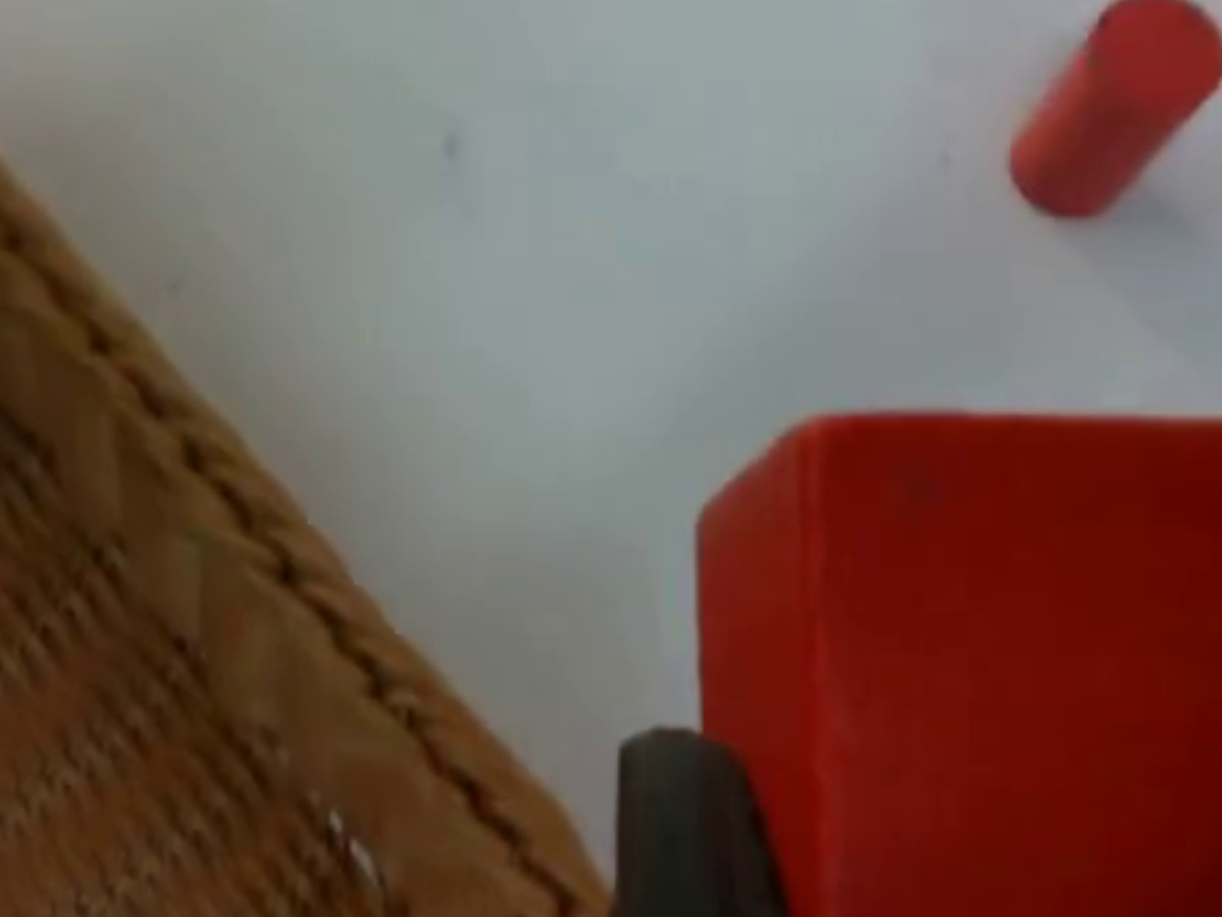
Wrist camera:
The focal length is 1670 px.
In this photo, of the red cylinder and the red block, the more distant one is the red cylinder.
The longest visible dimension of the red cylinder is 0.063 meters.
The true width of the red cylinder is 0.028 meters.
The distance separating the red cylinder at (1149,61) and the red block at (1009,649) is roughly 0.304 meters.
